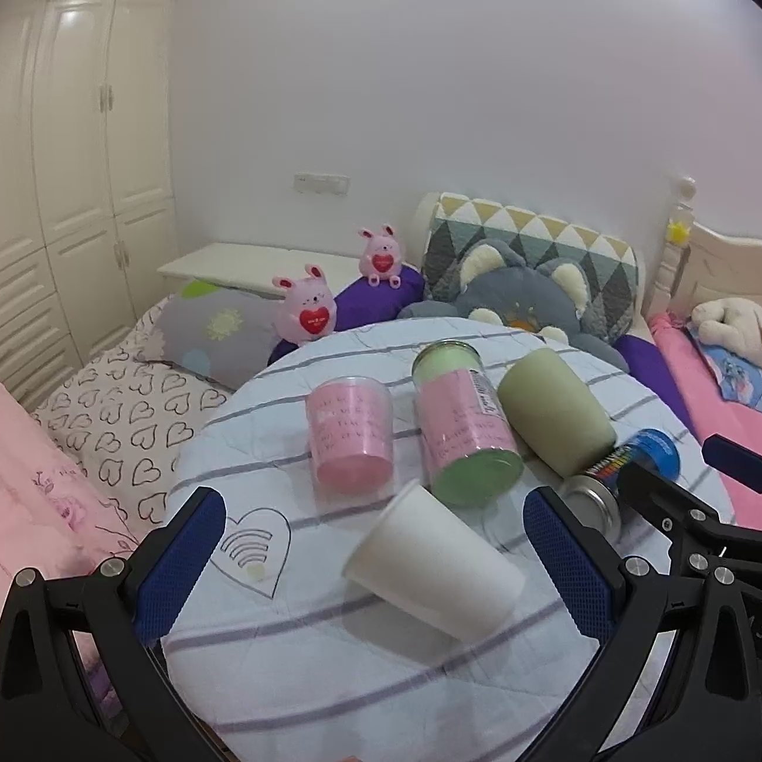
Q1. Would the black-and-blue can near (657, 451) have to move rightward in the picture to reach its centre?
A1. No.

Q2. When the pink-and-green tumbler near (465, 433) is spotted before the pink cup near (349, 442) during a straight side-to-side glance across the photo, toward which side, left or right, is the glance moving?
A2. Left.

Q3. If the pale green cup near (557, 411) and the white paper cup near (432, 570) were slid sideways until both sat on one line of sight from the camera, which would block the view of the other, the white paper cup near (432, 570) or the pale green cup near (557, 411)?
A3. The white paper cup.

